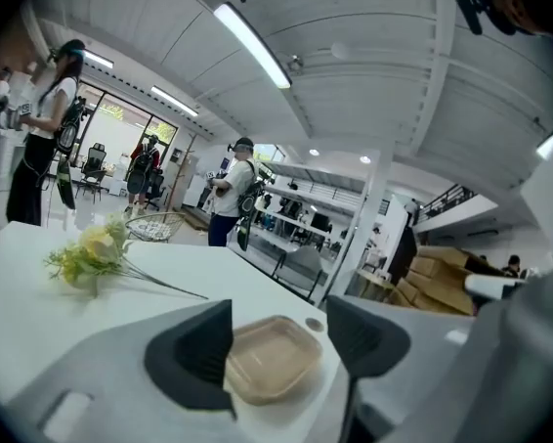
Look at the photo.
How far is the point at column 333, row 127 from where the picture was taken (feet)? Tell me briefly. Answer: Close to 7.8ft.
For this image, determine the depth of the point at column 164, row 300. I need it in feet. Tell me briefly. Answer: It's roughly 0.7ft from the lens.
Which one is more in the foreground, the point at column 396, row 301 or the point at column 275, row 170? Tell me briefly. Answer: The point at column 396, row 301, it seems.
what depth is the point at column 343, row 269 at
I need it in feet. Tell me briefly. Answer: About 6.6ft.
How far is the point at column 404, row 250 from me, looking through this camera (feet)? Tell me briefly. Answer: Roughly 10.6ft from the viewpoint.
